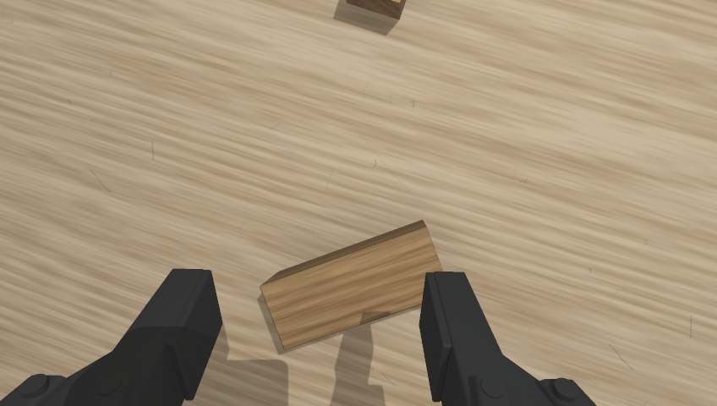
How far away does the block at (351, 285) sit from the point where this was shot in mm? Along the camera's viewing axis, the block at (351, 285) is 186 millimetres out.
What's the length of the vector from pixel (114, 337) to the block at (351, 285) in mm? Measured point to point, pixel (114, 337) and the block at (351, 285) are 158 millimetres apart.
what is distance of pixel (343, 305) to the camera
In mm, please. The camera sees pixel (343, 305) at a depth of 187 millimetres.
